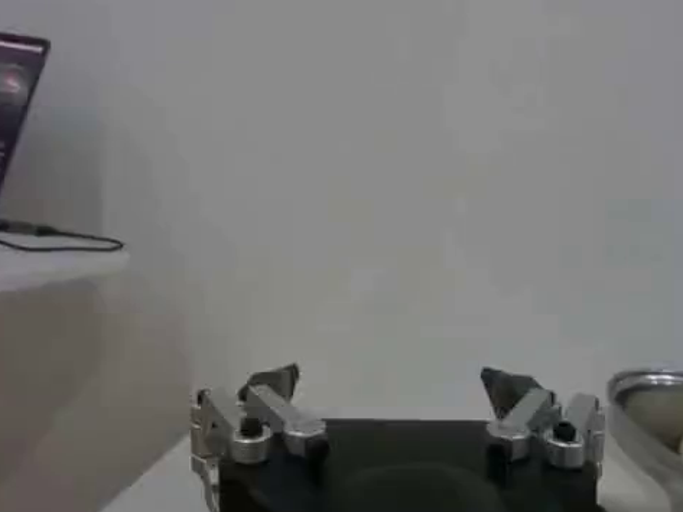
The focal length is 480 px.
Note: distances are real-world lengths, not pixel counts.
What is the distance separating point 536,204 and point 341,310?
0.30 metres

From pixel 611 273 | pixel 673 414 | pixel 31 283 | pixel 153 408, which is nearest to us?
pixel 673 414

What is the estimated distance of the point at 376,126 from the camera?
634 millimetres

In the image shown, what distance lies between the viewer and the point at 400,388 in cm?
66.4

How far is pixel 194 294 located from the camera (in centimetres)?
73.1

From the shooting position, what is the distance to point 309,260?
67.9 cm

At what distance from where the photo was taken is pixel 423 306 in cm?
64.3

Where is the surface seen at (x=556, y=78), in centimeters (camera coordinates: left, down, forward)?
(-26.5, -21.8, 56.8)

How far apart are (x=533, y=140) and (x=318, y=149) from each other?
0.928 feet

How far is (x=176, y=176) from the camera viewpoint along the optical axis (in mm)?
720

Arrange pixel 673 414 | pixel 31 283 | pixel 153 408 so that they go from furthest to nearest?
pixel 153 408 > pixel 31 283 > pixel 673 414

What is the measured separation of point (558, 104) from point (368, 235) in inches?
11.47

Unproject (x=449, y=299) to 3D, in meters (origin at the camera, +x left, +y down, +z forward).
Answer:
(-0.147, 0.058, 0.633)

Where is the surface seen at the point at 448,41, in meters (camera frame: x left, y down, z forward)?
(-0.137, -0.274, 0.598)

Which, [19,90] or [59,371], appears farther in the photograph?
[59,371]

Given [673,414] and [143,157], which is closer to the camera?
[673,414]

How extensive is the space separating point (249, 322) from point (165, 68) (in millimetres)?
391

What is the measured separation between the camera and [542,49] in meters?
0.57

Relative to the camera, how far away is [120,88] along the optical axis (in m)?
0.73

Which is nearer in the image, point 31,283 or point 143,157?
point 31,283

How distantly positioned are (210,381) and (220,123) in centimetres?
38.5

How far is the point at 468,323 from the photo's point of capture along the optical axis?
630mm

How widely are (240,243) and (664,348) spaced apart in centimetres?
58.4
